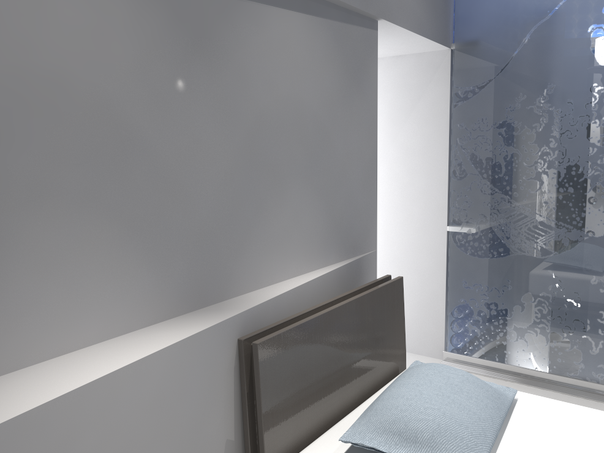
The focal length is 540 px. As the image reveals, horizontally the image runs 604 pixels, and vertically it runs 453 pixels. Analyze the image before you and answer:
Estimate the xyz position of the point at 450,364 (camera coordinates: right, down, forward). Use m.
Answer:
(0.96, 0.89, 3.54)

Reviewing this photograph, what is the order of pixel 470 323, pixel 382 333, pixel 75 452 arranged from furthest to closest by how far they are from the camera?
pixel 470 323 → pixel 382 333 → pixel 75 452

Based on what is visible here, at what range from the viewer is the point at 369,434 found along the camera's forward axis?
5.66ft

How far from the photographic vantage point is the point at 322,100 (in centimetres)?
223

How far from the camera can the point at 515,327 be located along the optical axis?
3302 millimetres

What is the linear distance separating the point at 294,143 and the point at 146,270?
2.68 ft

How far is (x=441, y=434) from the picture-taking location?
1666 millimetres

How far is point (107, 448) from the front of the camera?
1.26 meters

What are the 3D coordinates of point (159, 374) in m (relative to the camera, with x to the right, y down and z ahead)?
(-0.37, 0.38, 1.39)

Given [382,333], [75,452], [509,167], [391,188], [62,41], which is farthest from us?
[391,188]

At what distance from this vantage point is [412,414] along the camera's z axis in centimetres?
173

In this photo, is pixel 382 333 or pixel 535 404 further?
pixel 382 333

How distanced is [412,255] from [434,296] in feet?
1.00

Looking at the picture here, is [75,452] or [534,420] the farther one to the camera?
[534,420]

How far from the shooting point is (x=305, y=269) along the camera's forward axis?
7.27ft

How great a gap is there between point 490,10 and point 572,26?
0.46 metres

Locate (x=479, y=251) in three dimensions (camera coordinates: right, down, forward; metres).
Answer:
(1.10, 0.15, 3.37)

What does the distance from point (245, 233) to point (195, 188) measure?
0.94 ft

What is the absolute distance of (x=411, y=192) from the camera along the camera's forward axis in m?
3.61

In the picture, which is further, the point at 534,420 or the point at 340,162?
the point at 340,162

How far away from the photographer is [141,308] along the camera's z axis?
1551mm

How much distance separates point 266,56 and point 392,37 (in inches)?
51.0

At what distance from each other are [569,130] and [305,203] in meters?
1.73
